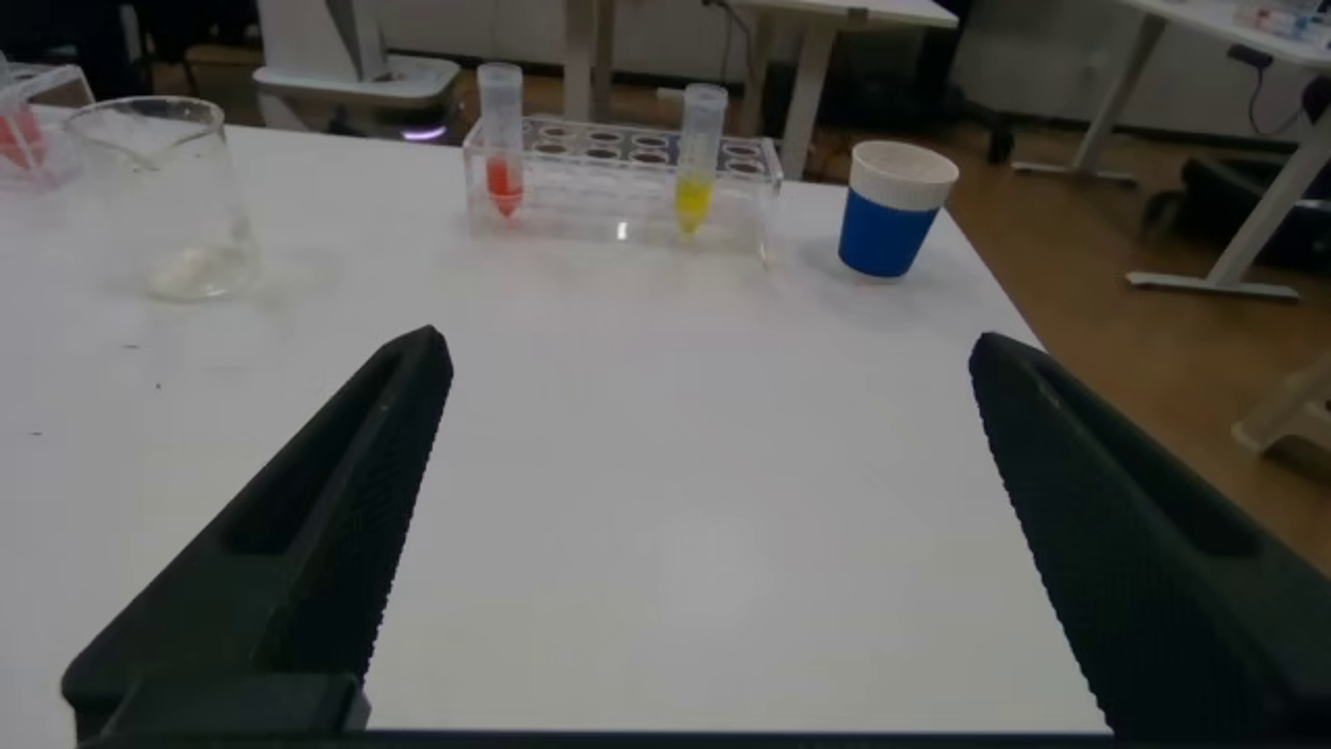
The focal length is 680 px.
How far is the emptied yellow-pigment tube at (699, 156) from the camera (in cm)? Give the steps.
Physical size ≈ 11.1 cm
Edges: (692, 234), (707, 85)
Size in the image = √((707 − 692)² + (234 − 85)²) = 150 px
Depth = focal length × physical size / size in the image = 680 × 11.1 / 150 = 50.3 cm
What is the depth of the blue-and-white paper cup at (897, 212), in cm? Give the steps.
Physical size ≈ 10.6 cm
Edges: (888, 275), (908, 144)
Size in the image = √((908 − 888)² + (275 − 144)²) = 133 px
Depth = focal length × physical size / size in the image = 680 × 10.6 / 133 = 54.2 cm
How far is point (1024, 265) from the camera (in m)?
2.197
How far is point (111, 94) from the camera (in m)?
2.101
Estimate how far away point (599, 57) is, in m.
2.574
